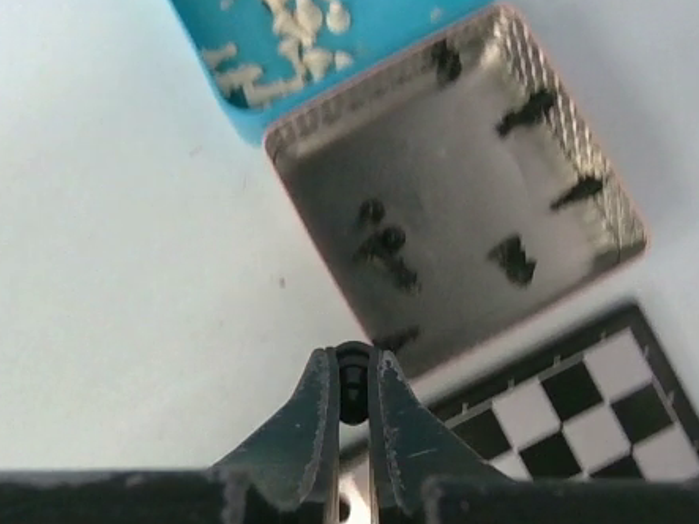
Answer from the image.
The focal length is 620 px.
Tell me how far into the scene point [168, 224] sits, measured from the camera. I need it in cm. 40.6 cm
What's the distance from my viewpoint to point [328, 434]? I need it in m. 0.092 m
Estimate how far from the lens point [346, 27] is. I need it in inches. 16.1 in
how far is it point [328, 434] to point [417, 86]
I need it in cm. 34.6 cm
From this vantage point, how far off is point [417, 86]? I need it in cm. 40.5 cm
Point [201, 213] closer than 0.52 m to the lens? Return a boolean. True
